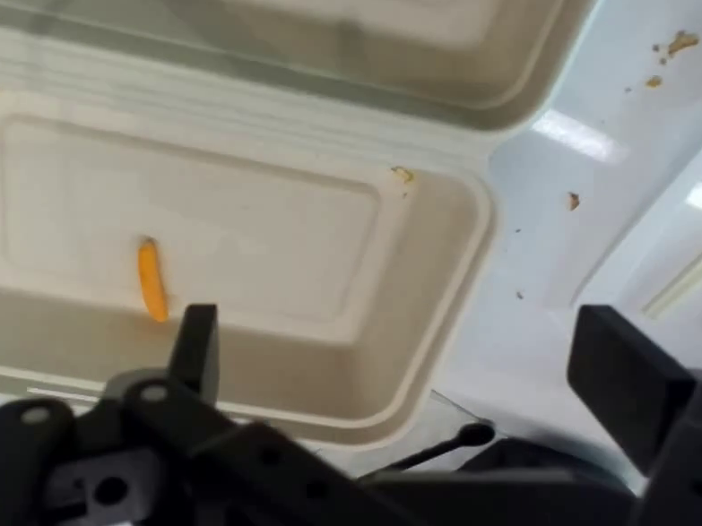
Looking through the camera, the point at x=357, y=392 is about 33.3 centimeters away.
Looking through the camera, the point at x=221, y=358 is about 33.0 centimeters away.
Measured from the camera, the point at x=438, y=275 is 28.4 centimeters away.
